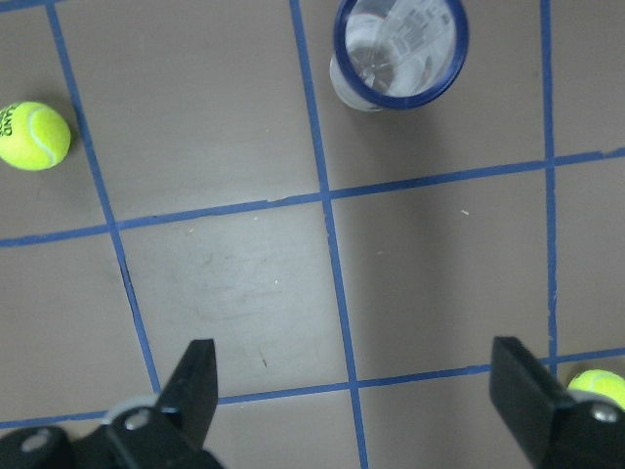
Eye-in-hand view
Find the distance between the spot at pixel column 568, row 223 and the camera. 50.2 cm
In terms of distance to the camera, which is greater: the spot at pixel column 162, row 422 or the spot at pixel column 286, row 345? the spot at pixel column 286, row 345
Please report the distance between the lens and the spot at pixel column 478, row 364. 54.9 cm
